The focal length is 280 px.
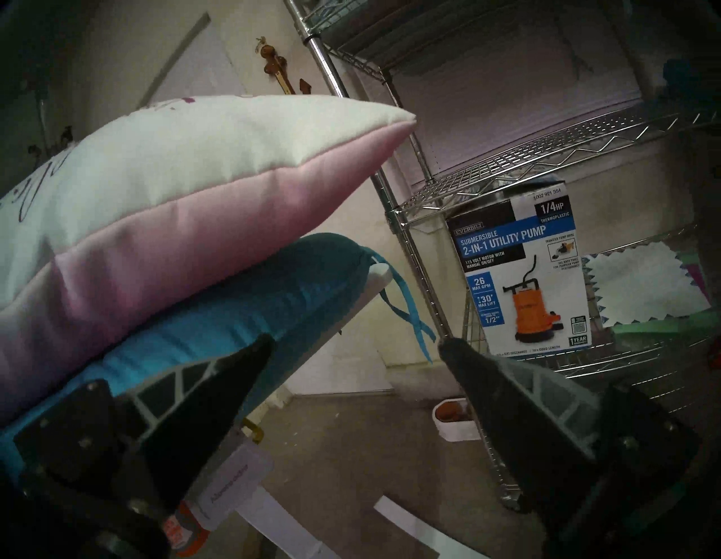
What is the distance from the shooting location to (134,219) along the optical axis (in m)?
0.11

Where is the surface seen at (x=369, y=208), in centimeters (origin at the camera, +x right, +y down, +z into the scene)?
(4.7, -27.2, 106.1)

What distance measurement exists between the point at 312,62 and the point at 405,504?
5.433 ft

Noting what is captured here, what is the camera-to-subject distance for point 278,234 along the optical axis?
15.3cm

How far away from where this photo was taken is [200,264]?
139 millimetres

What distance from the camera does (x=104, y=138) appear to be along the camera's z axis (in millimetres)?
118

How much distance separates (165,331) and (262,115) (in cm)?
13.7

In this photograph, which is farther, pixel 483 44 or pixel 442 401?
pixel 442 401

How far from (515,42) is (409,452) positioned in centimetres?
157.1

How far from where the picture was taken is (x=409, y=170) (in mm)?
982

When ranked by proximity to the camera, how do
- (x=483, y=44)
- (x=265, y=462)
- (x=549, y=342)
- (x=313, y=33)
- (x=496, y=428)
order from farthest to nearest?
(x=483, y=44)
(x=549, y=342)
(x=313, y=33)
(x=265, y=462)
(x=496, y=428)

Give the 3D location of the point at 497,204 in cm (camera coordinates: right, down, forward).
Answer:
(23.4, -12.3, 44.5)

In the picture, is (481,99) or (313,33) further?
(481,99)

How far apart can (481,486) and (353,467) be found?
57.6 centimetres

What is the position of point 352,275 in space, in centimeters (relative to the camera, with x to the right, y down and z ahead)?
(-0.5, -0.2, 27.4)

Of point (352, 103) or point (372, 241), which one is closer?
point (352, 103)

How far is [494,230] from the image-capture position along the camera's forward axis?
0.46 meters

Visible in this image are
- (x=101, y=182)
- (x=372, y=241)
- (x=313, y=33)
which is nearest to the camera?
(x=101, y=182)

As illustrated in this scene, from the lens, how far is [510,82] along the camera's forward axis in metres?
0.74

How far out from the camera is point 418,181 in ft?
3.23

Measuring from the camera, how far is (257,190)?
0.425ft

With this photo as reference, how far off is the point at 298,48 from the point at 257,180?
1.10m

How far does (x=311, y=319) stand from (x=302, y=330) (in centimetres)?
1.3
